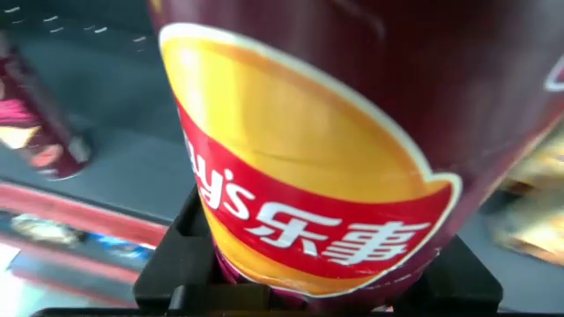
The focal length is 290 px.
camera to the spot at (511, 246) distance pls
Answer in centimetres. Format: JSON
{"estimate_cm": 35.4}
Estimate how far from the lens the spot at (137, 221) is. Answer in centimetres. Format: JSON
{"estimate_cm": 35.0}
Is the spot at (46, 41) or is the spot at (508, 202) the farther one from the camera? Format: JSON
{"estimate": "spot at (46, 41)"}
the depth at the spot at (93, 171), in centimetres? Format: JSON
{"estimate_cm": 38.1}
